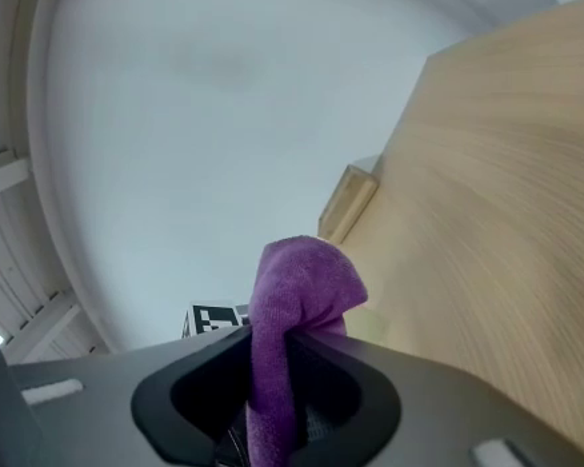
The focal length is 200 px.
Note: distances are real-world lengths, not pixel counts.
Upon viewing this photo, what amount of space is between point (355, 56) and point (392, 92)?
0.145 meters

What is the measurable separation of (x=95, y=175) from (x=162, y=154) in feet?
1.579

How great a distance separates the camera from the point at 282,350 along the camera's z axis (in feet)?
0.323

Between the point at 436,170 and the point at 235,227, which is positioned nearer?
the point at 436,170

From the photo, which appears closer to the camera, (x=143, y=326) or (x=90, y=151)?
(x=90, y=151)

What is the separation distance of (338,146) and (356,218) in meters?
0.225

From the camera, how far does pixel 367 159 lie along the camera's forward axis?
59.1 centimetres

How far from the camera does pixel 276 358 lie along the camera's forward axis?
0.098 meters

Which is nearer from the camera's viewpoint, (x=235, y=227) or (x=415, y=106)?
(x=415, y=106)

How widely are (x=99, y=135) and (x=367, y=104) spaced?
1.067 metres

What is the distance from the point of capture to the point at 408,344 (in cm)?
22.6

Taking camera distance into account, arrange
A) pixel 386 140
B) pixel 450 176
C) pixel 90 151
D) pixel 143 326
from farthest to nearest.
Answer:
pixel 143 326 → pixel 90 151 → pixel 386 140 → pixel 450 176

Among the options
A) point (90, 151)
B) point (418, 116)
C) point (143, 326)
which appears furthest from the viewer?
point (143, 326)

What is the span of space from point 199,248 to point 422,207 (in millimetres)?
845

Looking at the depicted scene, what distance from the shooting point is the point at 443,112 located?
316 mm

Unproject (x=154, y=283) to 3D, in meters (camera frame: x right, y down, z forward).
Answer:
(-0.836, 0.315, 1.055)

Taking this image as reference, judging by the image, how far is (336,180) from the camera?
2.090ft

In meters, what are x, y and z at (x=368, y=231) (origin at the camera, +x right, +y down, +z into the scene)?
(0.187, -0.004, 0.480)

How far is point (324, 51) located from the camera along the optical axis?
440 millimetres

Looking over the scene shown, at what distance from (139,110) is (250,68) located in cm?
45.0

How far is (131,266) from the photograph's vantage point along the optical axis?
39.68 inches

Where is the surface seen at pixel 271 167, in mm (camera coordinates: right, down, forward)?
(-66, -216, 635)

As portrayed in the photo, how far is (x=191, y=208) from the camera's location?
74.9 centimetres
